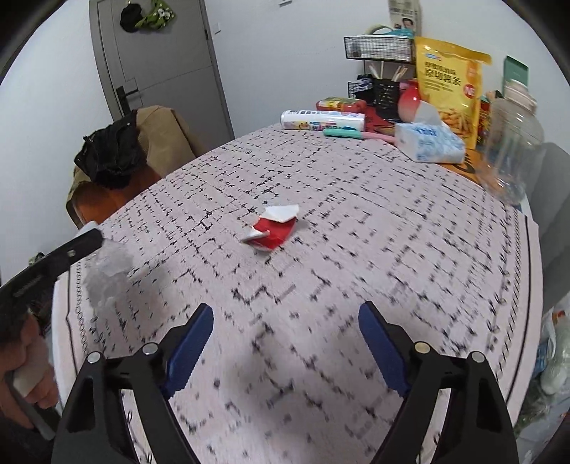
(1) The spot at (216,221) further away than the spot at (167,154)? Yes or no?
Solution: no
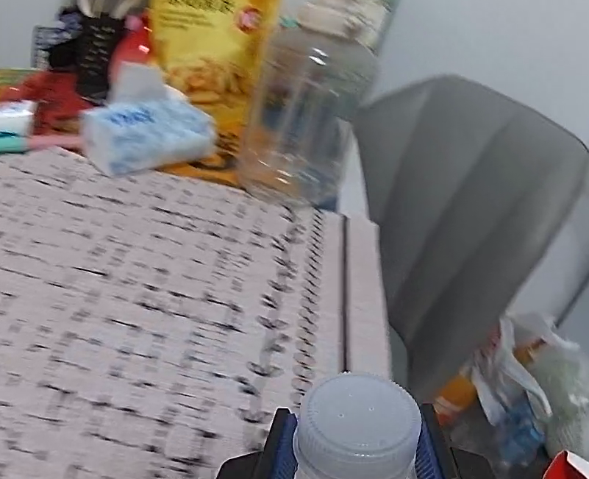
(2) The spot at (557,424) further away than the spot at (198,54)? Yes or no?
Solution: yes
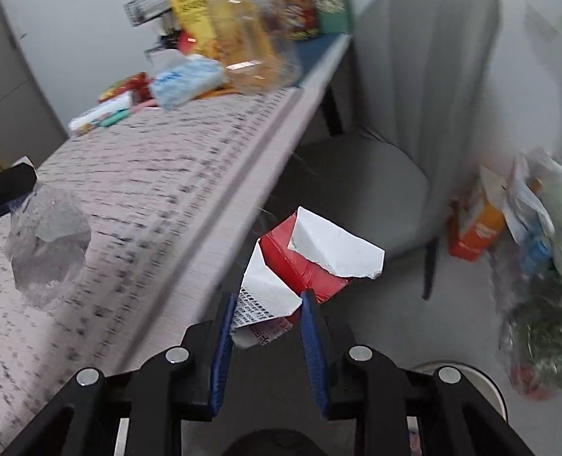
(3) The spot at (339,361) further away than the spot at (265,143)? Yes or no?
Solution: no
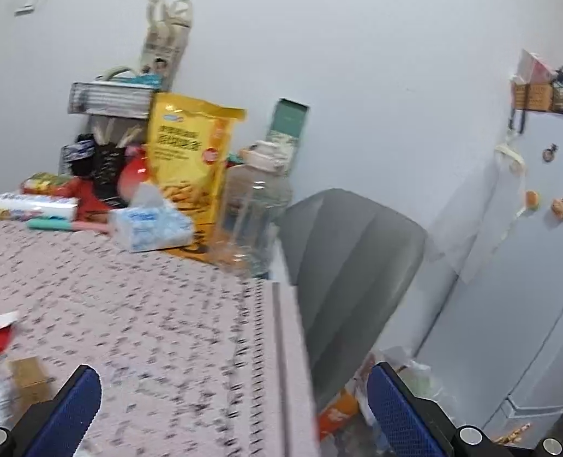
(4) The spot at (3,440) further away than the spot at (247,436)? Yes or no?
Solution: no
